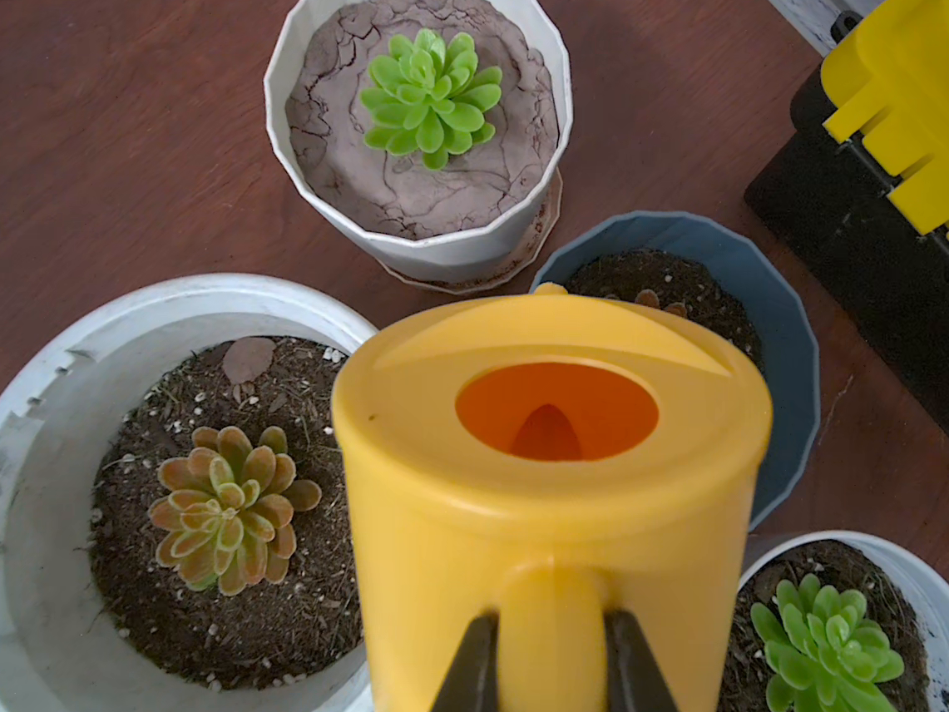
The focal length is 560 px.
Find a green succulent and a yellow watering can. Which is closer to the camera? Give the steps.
Green succulent: at (428, 102), depth: about 25.6 cm
Yellow watering can: at (528, 563), depth: about 7.3 cm
Depths: 7.3 < 25.6
Closer: yellow watering can
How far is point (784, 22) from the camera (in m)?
0.44
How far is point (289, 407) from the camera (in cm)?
25.1
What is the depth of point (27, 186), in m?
0.35
